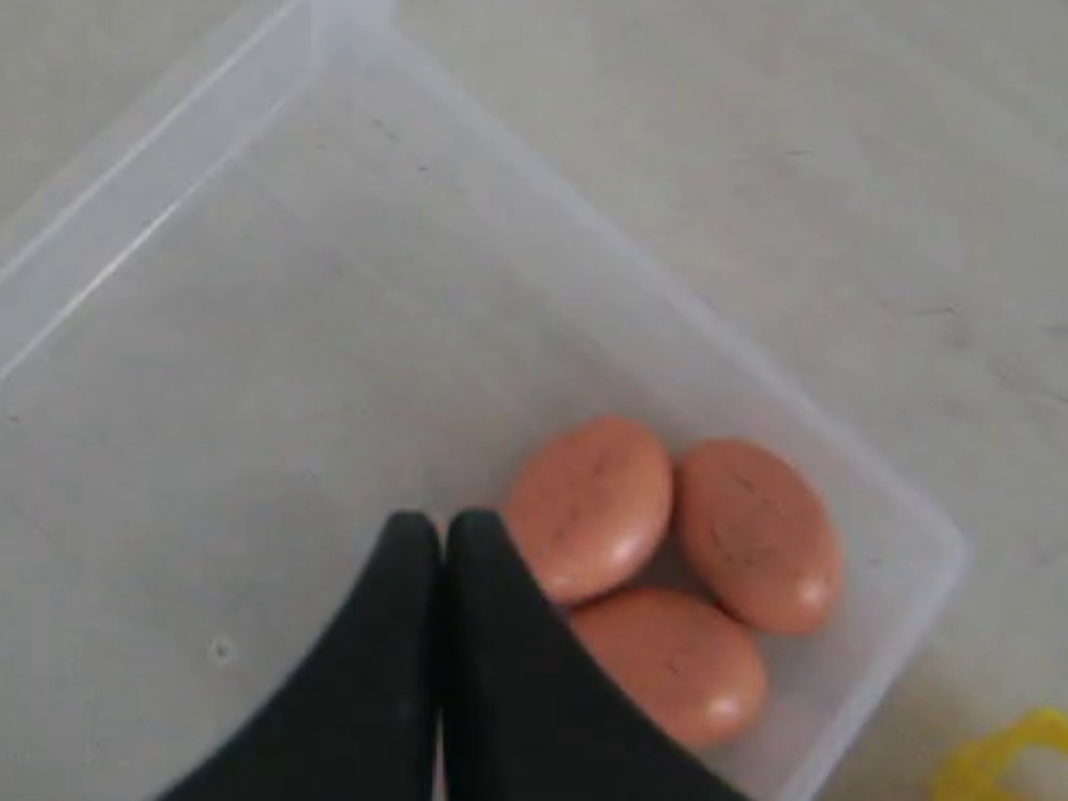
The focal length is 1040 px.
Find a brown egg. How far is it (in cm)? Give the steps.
Pixel: (759, 537)
Endpoints: (703, 582), (810, 488)
Span in the image = √((810 − 703)² + (582 − 488)²) = 142 px
True span ≈ 4.0 cm
Distance = focal length × true span / span in the image = 1040 × 4.0 / 142 = 29.3 cm
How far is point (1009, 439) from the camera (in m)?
0.353
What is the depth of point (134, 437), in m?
0.316
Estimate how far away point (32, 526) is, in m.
0.306
